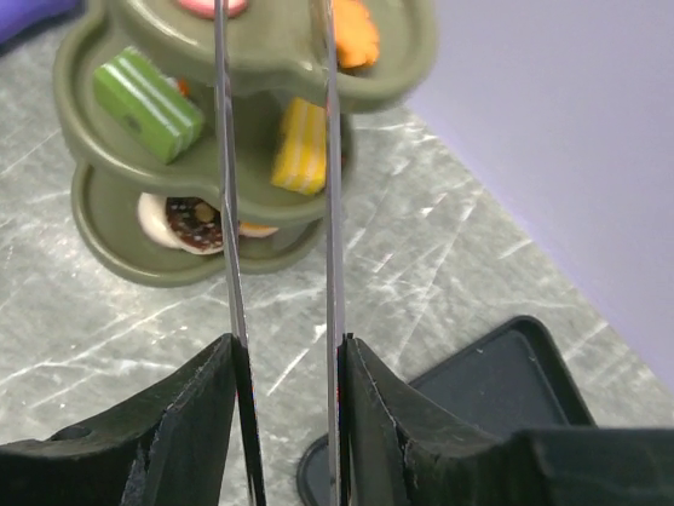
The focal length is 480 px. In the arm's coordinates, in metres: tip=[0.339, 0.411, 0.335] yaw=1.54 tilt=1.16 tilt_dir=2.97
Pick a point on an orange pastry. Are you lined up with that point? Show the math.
Orange pastry: pixel (355, 29)
Spot straight below the gripper: (201, 391)
Gap right in the image ≈ 0.044 m
Gap up in the image ≈ 0.169 m
Image right, in the arm's axes = (cos(yaw), sin(yaw)) = (cos(1.54), sin(1.54)) = (0.031, 1.000)
Image up, in the arm's axes = (-sin(yaw), cos(yaw)) = (-1.000, 0.031)
Move = gap right × image right + gap up × image up = 0.044 × (0.031, 1.000) + 0.169 × (-1.000, 0.031) = (-0.168, 0.049) m
Goal = tip + move = (0.339, 0.411) + (-0.168, 0.049) = (0.171, 0.460) m
Distance to move = √((-0.168)² + 0.049²) = 0.175 m
Lined up (within 0.02 m)? 0.175 ≥ 0.02, so no
